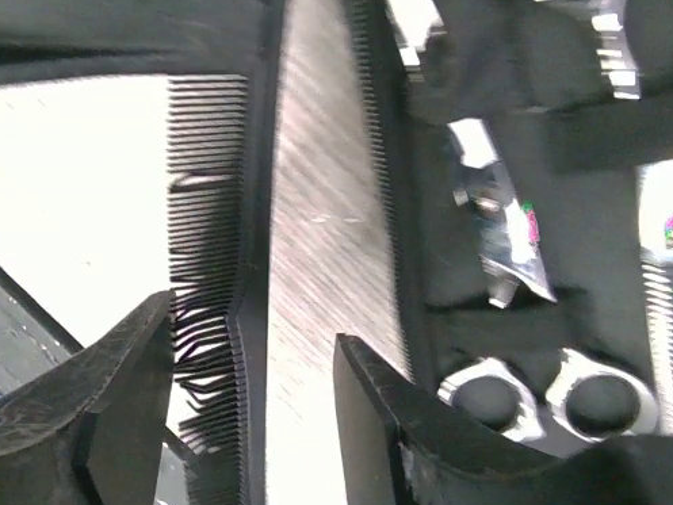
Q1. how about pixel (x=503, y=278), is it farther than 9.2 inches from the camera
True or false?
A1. False

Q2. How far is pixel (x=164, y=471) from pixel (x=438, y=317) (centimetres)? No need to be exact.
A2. Best guess: 15 centimetres.

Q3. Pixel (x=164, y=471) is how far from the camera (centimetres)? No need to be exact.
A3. Looks like 25 centimetres.

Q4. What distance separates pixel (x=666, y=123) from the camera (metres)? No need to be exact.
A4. Estimated at 0.14 metres.

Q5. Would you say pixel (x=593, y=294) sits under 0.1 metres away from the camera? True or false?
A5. False

